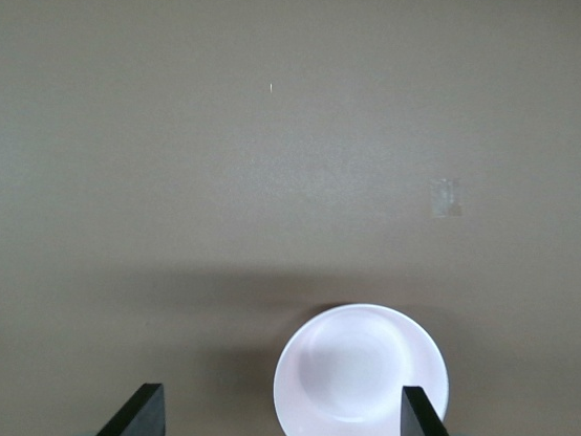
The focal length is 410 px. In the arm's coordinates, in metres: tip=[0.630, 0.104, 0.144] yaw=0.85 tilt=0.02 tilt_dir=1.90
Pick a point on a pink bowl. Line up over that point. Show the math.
Pink bowl: pixel (361, 389)
Where the gripper would land: (294, 306)
Offset right in the picture ≈ 0.051 m
Offset up in the picture ≈ -0.066 m
Picture right, in the arm's axes = (cos(yaw), sin(yaw)) = (cos(0.85), sin(0.85)) = (0.660, 0.751)
Picture up, in the arm's axes = (-sin(yaw), cos(yaw)) = (-0.751, 0.660)
Move = offset right × picture right + offset up × picture up = 0.051 × (0.660, 0.751) + (-0.066) × (-0.751, 0.660) = (0.083, -0.005) m
Target = tip + move = (0.630, 0.104) + (0.083, -0.005) = (0.713, 0.099) m
Distance to move = √(0.083² + (-0.005)²) = 0.083 m
Lined up to begin with (within 0.02 m)? 0.083 ≥ 0.02, so no
